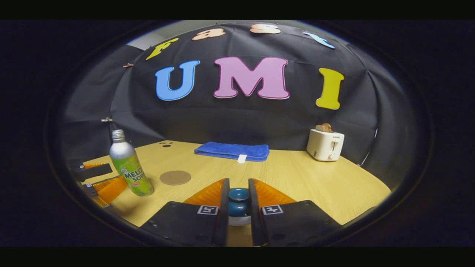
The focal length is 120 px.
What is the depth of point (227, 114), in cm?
61.4
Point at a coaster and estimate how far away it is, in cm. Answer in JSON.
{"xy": [175, 177], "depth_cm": 30.6}
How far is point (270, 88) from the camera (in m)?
0.521
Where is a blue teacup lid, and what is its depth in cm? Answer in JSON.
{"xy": [239, 207], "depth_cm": 9.2}
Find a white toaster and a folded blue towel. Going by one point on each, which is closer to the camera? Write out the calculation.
White toaster: pixel (325, 145), depth ~ 42.8 cm
Folded blue towel: pixel (233, 151), depth ~ 57.8 cm
Depths: 42.8 < 57.8
Closer: white toaster
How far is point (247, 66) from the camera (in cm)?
49.3
